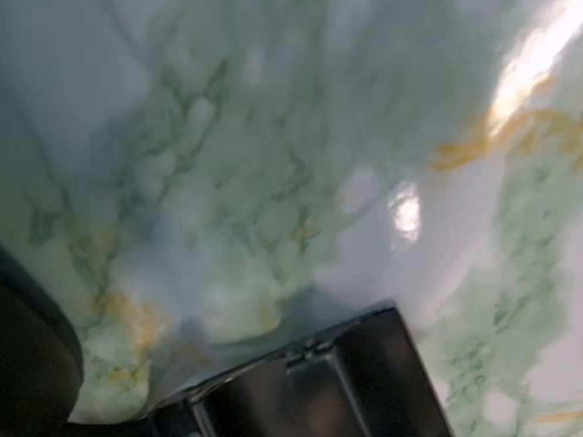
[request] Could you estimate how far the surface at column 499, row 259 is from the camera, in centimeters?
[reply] About 8.1 centimeters from the camera.
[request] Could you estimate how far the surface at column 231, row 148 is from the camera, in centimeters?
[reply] About 7.6 centimeters from the camera.
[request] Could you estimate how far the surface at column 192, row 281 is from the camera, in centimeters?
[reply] About 10.1 centimeters from the camera.
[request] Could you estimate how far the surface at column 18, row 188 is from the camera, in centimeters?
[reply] About 9.0 centimeters from the camera.
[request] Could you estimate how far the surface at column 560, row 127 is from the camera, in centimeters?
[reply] About 6.3 centimeters from the camera.
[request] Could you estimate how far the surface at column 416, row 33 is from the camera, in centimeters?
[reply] About 5.9 centimeters from the camera.
